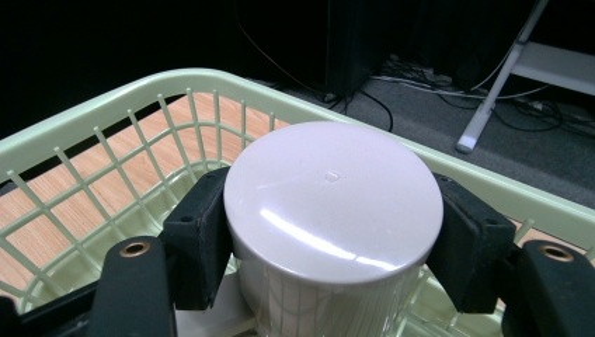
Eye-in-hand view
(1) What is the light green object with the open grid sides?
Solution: A plastic basket
(2) Depth to the spot at column 493, row 247, please.
Solution: 2.7 inches
(3) Does the point near column 333, row 211 appear deeper in the image than the spot at column 357, row 83? Yes or no?
Solution: No
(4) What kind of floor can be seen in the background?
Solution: The background shows a grey floor with cables lying on it.
(5) Given the spot at column 361, row 72 and the spot at column 327, row 266, return the one closer to the camera.
Solution: The spot at column 327, row 266
(6) What's the camera depth reading for the spot at column 400, row 188?
Solution: 3.2 inches
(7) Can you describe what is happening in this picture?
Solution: A black two-fingered gripper holds a pale, glossy round-topped container over a light green plastic basket. The basket rests on a wood-grain surface, and behind it are a dark area, a grey floor and some loose cables.
